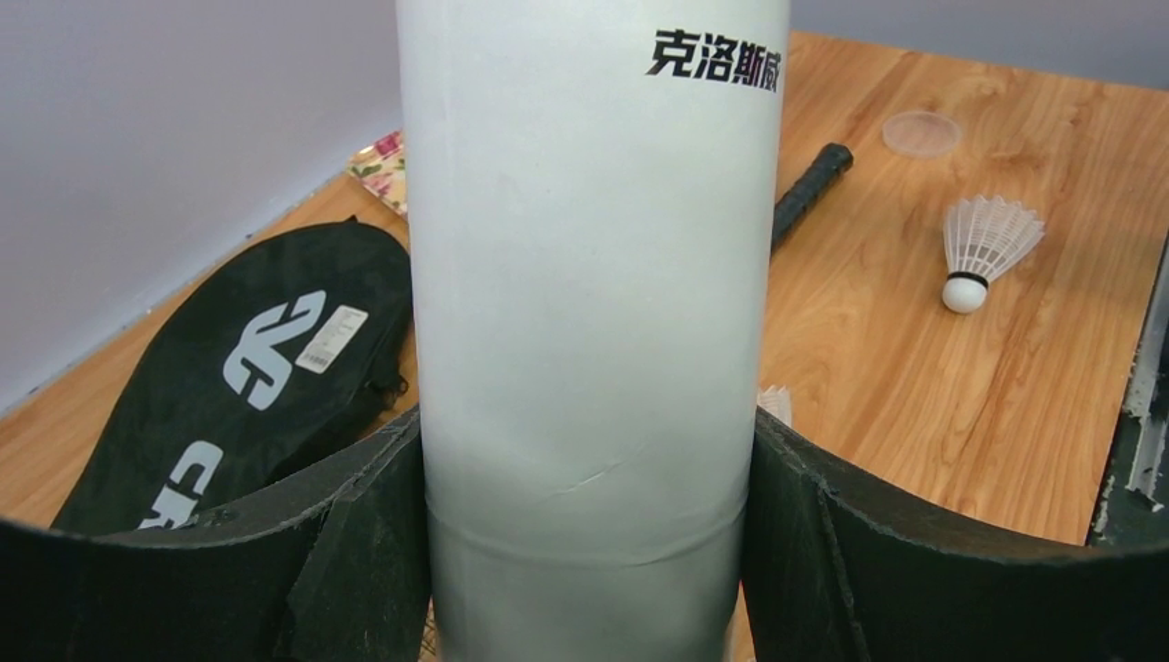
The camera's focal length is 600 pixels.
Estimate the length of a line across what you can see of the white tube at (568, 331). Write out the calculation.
Physical size ≈ 5.7 cm
Edge pixels: (417, 331), (760, 331)
Apparent size = 760 - 417 = 343 px
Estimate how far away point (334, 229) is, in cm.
55.0
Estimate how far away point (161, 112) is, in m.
0.52
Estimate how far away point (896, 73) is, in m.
0.63
